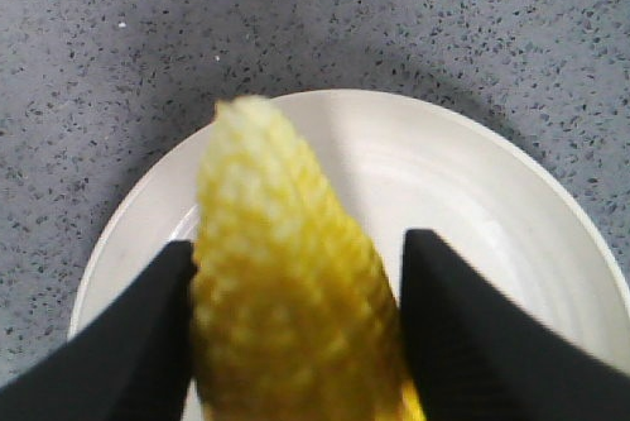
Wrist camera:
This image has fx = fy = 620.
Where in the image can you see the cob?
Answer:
(285, 271)
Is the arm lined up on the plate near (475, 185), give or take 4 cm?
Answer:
No.
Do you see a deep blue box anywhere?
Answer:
No.
